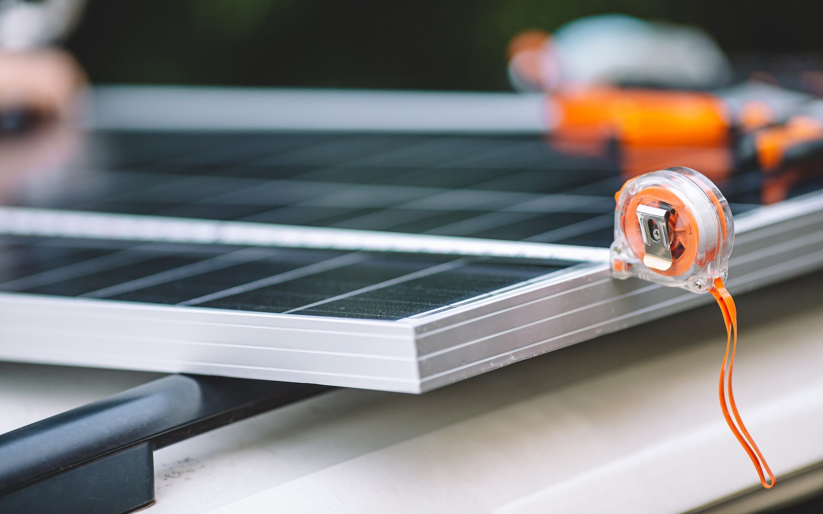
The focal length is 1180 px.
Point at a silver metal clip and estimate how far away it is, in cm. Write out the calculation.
Position in the image: (655, 236)
Edge pixels: (649, 205), (661, 270)
Apparent span = sqrt((661 - 649)^2 + (270 - 205)^2) = 66 px
Actual span: about 3.7 cm
Depth = focal length * actual span / apparent span = 1180 * 3.7 / 66 = 66.2 cm
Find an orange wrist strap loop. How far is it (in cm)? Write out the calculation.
Position in the image: (728, 386)
Edge pixels: (716, 278), (764, 486)
Apparent span = sqrt((764 - 716)^2 + (486 - 278)^2) = 213 px
Actual span: about 11.9 cm
Depth = focal length * actual span / apparent span = 1180 * 11.9 / 213 = 65.9 cm
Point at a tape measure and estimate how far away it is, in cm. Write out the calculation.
Position in the image: (685, 259)
Edge pixels: (653, 172), (771, 486)
Apparent span = sqrt((771 - 653)^2 + (486 - 172)^2) = 335 px
Actual span: about 18.6 cm
Depth = focal length * actual span / apparent span = 1180 * 18.6 / 335 = 65.5 cm
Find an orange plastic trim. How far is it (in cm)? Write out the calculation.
Position in the image: (677, 227)
Edge pixels: (637, 193), (693, 263)
Apparent span = sqrt((693 - 637)^2 + (263 - 193)^2) = 90 px
Actual span: about 4.9 cm
Depth = focal length * actual span / apparent span = 1180 * 4.9 / 90 = 64.2 cm
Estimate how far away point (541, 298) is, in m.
0.68
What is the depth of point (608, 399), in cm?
77.2
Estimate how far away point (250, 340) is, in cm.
67.8
